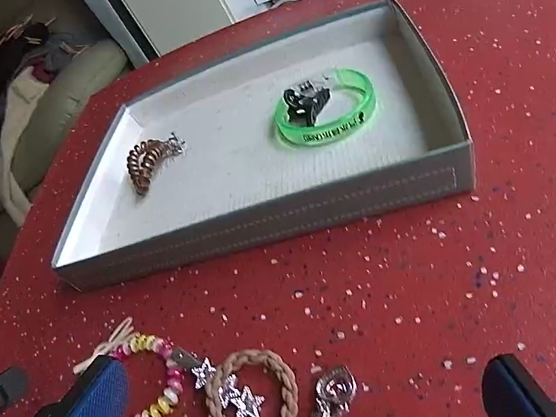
Input: From this view, does the black hair clip at pixel [305, 100] appear wider than 2 centimeters? (yes/no)
Output: yes
Input: Image-space vertical direction needed to move the black hair clip at pixel [305, 100] onto the grey tray at pixel [240, 187]: up or down?
Output: down
